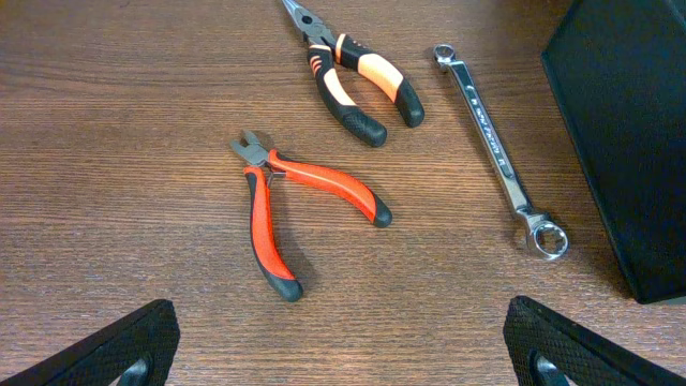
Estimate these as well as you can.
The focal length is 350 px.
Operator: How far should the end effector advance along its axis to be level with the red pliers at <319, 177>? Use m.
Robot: 0.113m
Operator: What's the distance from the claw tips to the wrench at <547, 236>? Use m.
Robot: 0.151m
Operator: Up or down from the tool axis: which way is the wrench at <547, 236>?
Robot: down
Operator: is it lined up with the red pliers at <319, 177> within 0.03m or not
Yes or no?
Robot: yes
